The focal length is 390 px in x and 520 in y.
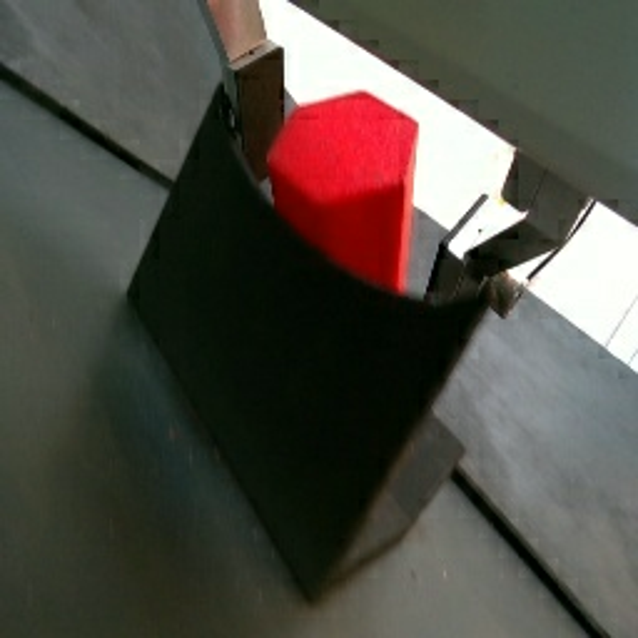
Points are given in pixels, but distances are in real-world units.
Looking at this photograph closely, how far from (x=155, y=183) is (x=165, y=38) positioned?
0.379ft

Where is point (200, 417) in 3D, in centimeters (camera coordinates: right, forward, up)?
(-3.7, 13.1, -2.4)

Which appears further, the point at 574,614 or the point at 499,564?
the point at 574,614

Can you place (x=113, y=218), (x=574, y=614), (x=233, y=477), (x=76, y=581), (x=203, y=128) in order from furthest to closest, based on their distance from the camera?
(x=574, y=614), (x=113, y=218), (x=203, y=128), (x=233, y=477), (x=76, y=581)

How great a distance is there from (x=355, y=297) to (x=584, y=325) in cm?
48.0

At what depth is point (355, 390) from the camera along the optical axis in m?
0.10

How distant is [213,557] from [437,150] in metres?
0.60

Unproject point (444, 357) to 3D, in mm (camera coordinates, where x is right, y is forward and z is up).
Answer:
(32, 94, -6)

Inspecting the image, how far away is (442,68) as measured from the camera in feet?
0.23

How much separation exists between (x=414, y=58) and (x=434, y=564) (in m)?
0.15

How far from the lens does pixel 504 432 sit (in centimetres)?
31.3

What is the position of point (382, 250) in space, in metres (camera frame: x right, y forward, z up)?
(0.023, 0.124, 0.017)

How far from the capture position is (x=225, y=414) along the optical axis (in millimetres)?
126

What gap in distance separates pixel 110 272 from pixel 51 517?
110mm

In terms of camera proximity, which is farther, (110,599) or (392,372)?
(392,372)

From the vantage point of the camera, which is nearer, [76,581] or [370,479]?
[76,581]

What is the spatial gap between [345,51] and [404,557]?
72.7cm

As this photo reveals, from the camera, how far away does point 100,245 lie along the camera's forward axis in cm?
18.0

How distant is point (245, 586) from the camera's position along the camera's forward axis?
90 millimetres

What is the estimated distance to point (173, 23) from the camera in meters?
0.40

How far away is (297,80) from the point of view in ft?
2.49

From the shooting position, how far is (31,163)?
0.20 meters

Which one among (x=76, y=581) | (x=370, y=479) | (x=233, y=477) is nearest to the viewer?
(x=76, y=581)
